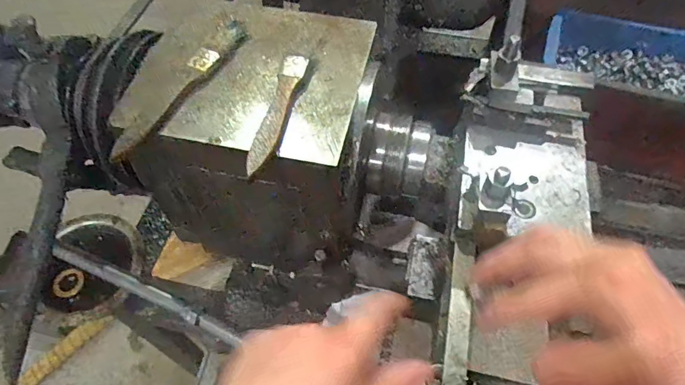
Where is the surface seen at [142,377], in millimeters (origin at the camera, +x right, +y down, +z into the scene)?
(-536, 499, 1237)

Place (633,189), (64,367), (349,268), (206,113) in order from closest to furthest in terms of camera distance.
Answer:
(206,113) → (349,268) → (633,189) → (64,367)

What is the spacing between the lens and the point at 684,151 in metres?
0.642

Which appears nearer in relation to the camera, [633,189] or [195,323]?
[195,323]

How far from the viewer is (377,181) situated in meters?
0.388

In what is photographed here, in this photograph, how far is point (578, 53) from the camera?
719mm

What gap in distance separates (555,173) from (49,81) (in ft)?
1.509

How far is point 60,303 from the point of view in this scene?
543mm

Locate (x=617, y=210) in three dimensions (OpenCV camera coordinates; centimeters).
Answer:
(29.7, 1.9, 49.7)

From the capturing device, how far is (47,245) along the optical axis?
381 mm

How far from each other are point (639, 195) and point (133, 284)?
26.76 inches

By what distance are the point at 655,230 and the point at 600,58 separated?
12.98 inches

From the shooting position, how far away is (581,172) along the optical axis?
0.431 m

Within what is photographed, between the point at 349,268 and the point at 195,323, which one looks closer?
the point at 195,323

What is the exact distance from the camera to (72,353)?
3.988ft

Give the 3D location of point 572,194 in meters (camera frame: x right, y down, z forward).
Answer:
(0.208, 0.002, 0.417)

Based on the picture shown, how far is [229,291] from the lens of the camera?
1.922 ft

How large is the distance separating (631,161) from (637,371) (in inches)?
22.78

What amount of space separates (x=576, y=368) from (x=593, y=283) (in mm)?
41

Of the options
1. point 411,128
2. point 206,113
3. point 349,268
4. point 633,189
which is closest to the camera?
point 206,113

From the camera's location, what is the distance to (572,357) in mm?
218

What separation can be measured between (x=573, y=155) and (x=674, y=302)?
240mm

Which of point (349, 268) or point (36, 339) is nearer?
point (349, 268)
